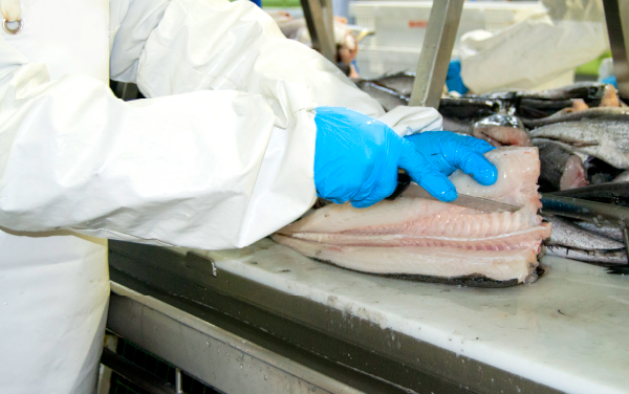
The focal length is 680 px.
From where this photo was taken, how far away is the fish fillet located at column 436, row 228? I'd say 90.2 cm.
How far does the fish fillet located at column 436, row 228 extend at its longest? Around 34.4 cm, longest side.
